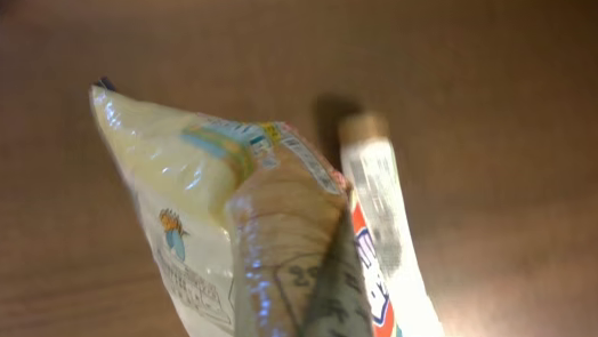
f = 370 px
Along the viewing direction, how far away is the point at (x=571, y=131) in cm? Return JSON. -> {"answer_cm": 42.7}
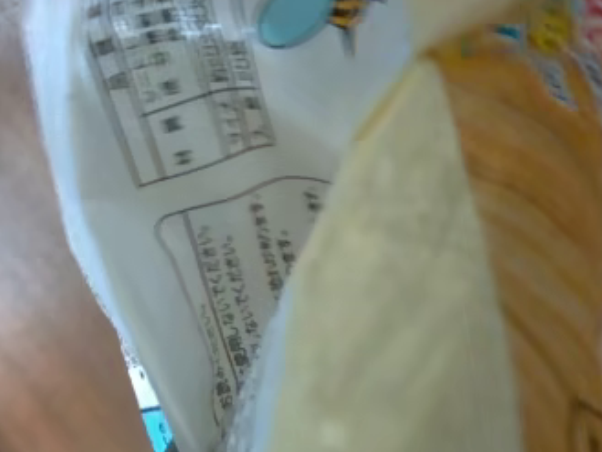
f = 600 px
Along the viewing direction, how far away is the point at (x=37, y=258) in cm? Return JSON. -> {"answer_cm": 22.4}
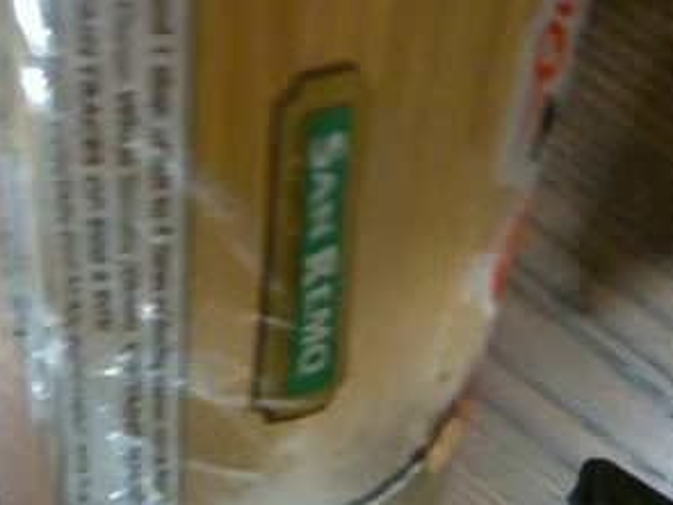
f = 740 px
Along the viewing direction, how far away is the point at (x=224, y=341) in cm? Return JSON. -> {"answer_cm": 7.3}
